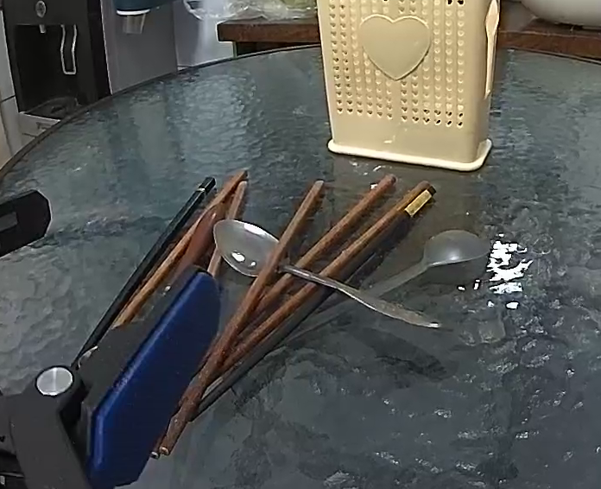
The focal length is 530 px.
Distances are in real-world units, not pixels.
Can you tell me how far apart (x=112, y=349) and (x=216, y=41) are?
3.774ft

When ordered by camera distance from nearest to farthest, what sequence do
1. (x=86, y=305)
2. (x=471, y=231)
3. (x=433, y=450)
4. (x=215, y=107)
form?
(x=433, y=450)
(x=86, y=305)
(x=471, y=231)
(x=215, y=107)

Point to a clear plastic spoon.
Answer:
[445,253]

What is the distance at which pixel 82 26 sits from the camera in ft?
3.040

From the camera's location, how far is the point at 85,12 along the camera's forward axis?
90.5 centimetres

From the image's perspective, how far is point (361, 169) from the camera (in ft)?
1.388

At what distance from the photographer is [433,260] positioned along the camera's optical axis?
30.2 cm

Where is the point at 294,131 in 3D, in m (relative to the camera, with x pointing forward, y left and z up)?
(0.501, 0.006, 0.107)

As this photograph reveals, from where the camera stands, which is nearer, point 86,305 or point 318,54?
point 86,305

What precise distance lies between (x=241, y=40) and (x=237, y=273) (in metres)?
0.836

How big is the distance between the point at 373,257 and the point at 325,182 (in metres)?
0.108

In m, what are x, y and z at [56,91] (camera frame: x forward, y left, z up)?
(1.090, 0.571, 0.304)

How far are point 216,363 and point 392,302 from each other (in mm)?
100

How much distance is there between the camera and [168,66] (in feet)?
3.883

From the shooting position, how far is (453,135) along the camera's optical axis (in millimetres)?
389

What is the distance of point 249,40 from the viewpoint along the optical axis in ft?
3.378

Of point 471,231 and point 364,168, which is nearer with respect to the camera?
point 471,231

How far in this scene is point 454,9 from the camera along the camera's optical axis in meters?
0.331
